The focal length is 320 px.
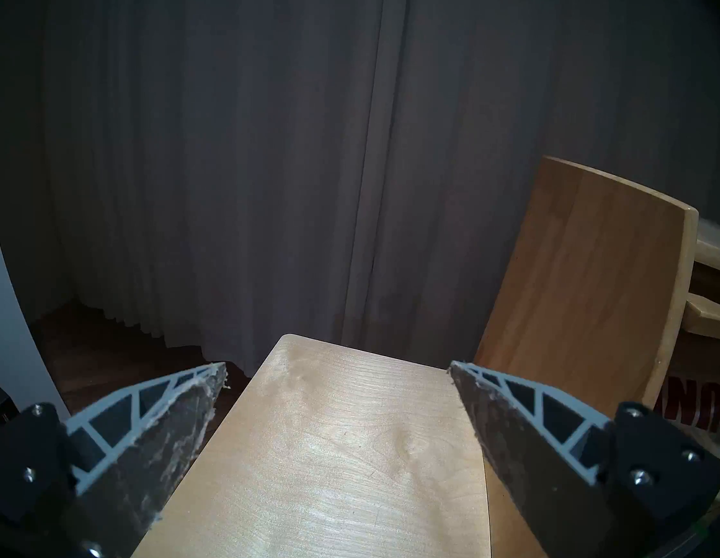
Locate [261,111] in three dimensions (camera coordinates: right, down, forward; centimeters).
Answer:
(-31.6, -54.6, 96.7)

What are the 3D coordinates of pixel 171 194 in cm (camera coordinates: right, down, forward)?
(-74.4, -33.5, 115.9)

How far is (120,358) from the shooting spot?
1335 mm

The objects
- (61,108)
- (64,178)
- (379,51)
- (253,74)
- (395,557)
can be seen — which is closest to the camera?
(395,557)

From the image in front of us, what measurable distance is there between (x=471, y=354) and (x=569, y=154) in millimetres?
770

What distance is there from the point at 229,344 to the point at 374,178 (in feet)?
3.328

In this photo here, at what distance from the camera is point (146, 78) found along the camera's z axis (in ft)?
3.195

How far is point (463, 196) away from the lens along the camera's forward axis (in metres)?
0.986

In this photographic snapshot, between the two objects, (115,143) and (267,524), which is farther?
(115,143)

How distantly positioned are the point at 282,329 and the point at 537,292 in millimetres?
1111

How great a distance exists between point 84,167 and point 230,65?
90.6 centimetres

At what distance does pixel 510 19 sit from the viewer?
757 millimetres

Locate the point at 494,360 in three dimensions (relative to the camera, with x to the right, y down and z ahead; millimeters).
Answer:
(210, 126, 480)

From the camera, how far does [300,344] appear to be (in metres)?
0.591

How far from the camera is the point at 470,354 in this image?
121.0 cm

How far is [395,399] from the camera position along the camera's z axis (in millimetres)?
501

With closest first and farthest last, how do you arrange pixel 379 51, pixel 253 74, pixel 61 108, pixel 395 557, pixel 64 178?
pixel 395 557
pixel 379 51
pixel 253 74
pixel 61 108
pixel 64 178

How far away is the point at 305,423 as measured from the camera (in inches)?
17.33

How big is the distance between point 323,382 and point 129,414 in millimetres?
469

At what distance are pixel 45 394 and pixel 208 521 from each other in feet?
3.023

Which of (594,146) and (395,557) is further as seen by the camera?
(594,146)

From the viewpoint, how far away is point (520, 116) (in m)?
0.864
